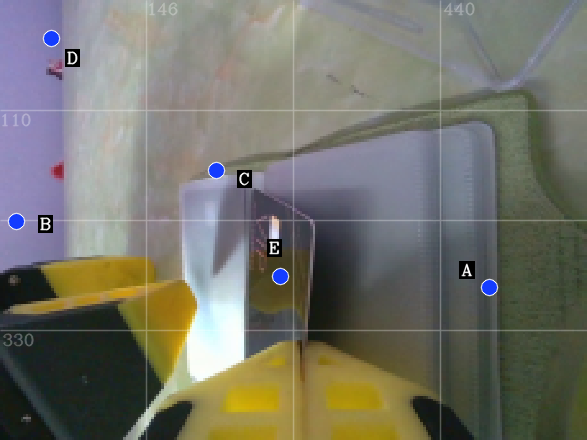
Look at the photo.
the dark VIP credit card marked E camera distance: 11 cm
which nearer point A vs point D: Point A
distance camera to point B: 56 cm
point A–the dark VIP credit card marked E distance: 6 cm
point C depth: 17 cm
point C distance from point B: 56 cm
